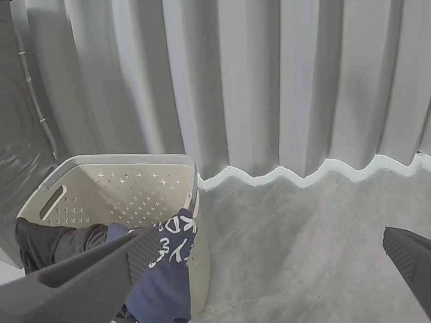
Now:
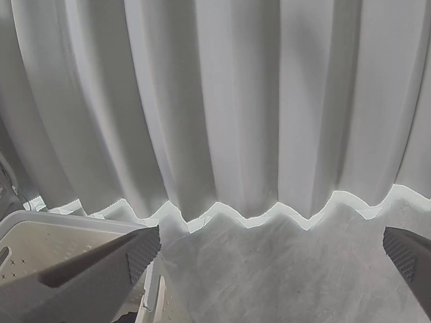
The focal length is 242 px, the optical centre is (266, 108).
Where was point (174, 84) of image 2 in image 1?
[201, 64]
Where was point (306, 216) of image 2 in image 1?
[302, 176]
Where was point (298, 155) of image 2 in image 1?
[295, 122]
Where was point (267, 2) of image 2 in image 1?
[272, 3]
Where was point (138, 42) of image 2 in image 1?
[174, 32]
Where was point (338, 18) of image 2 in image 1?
[324, 15]
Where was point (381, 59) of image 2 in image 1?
[359, 47]
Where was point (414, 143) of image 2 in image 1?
[390, 117]
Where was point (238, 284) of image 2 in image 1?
[247, 226]
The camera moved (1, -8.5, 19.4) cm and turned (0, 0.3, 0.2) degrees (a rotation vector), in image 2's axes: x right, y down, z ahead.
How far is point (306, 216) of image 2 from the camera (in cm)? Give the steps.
Match in image 1: (302, 176)
Lens distortion: too large to triangulate
Depth by eye ~ 74.8 cm
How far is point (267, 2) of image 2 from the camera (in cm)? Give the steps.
Match in image 1: (272, 3)
Lens distortion: too large to triangulate
Depth by eye ~ 53.7 cm
